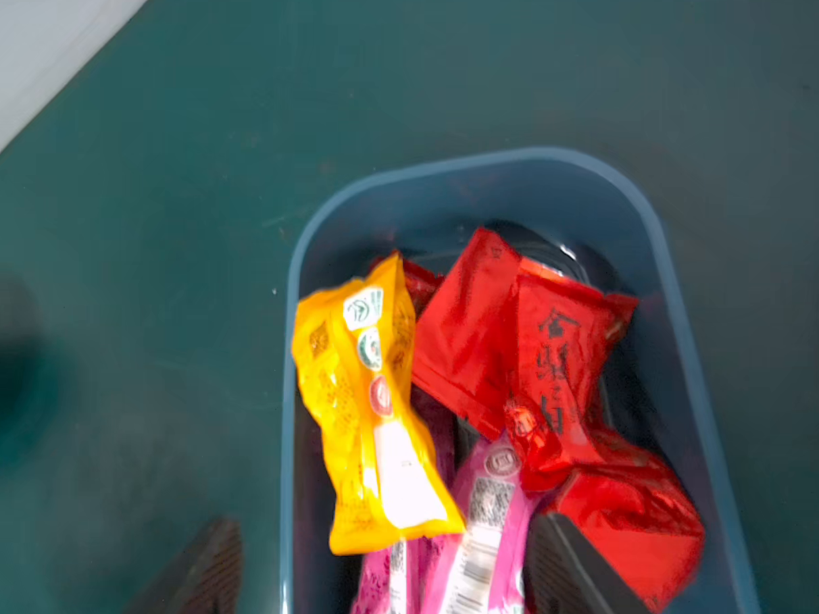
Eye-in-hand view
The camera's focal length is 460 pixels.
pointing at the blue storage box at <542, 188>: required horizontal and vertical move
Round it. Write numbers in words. nine centimetres to the right, three centimetres up
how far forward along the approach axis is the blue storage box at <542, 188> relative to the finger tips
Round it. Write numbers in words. seventeen centimetres
